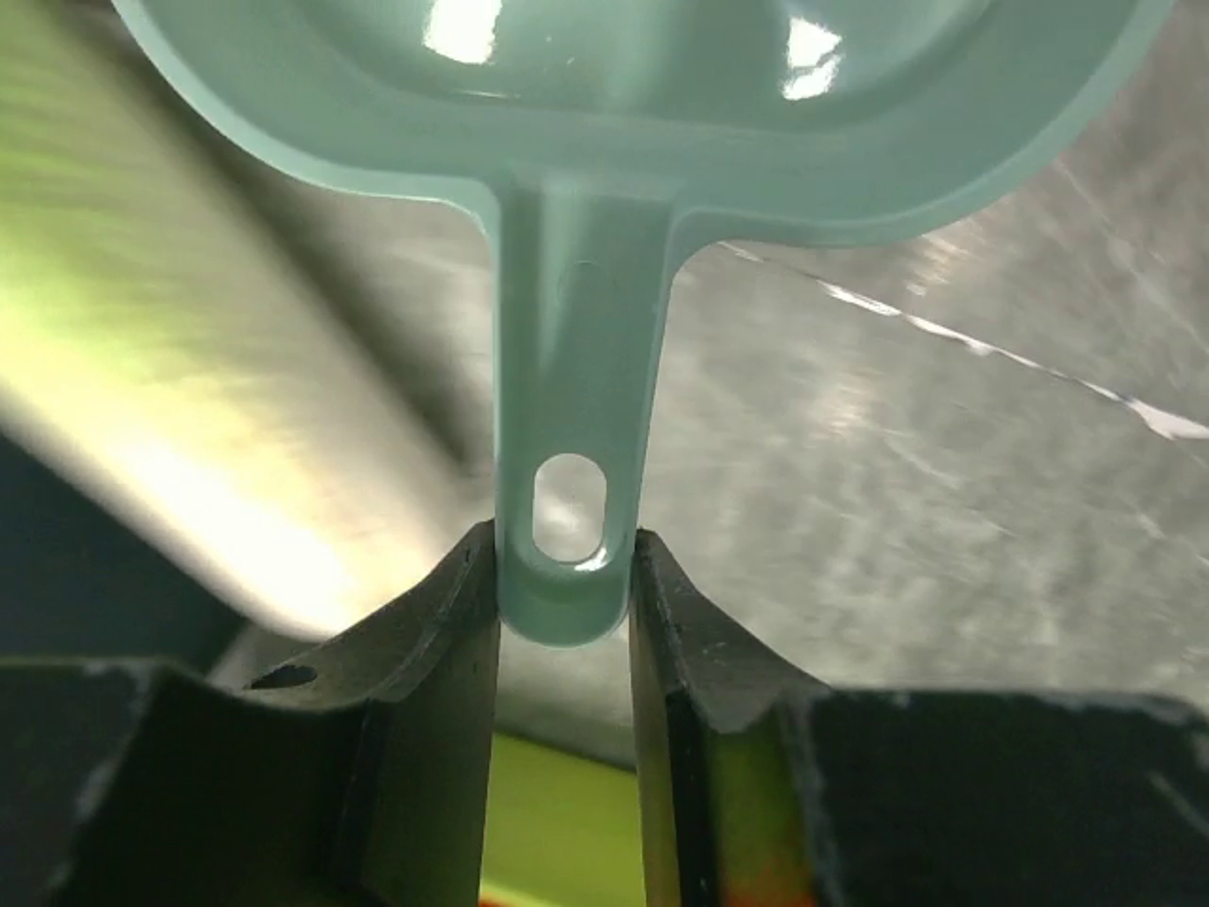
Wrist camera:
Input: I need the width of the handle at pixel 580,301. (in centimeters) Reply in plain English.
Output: The handle at pixel 580,301 is roughly 2.4 centimeters across.
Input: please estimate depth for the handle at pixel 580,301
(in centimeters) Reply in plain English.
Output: The distance from the camera to the handle at pixel 580,301 is 11.1 centimeters.
